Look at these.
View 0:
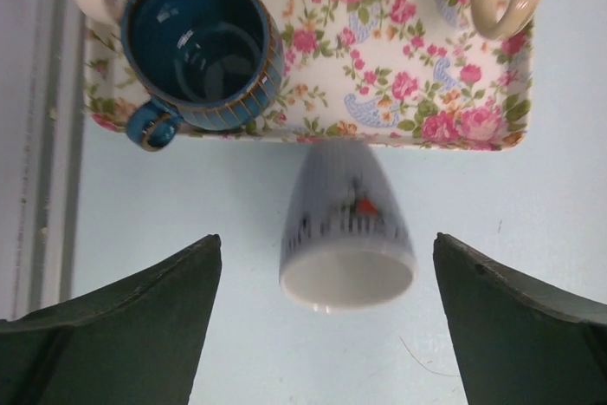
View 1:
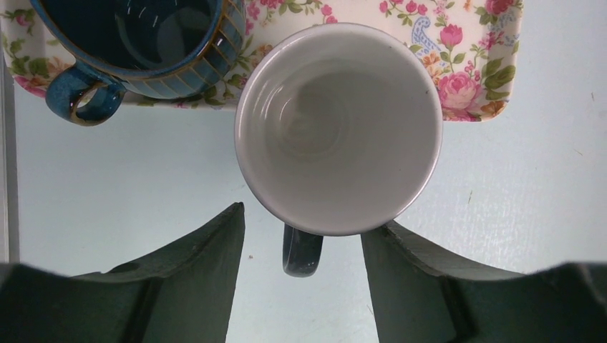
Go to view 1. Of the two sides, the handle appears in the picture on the left.
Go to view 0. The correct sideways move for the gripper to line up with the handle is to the left.
